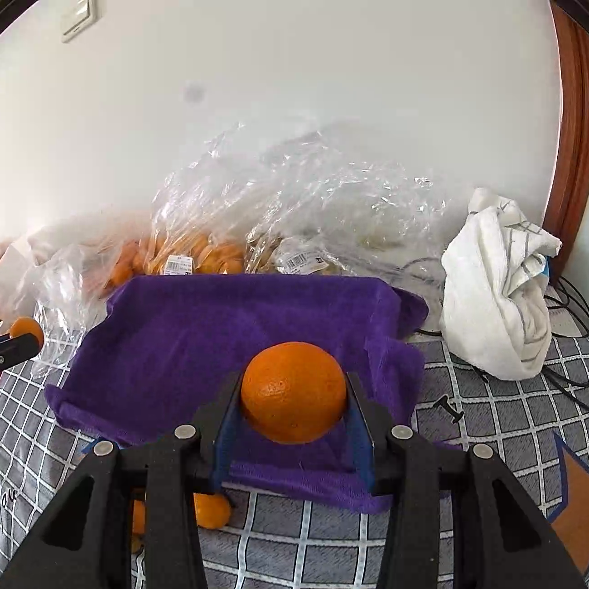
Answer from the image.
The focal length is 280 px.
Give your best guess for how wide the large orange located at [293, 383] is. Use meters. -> 0.039 m
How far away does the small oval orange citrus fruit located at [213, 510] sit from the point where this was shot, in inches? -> 6.1 in
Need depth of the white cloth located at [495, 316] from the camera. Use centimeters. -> 19.7 cm
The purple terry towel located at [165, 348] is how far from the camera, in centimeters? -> 29.1 cm
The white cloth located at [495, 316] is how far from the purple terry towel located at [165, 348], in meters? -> 0.336 m
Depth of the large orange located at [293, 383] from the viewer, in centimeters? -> 9.5 cm
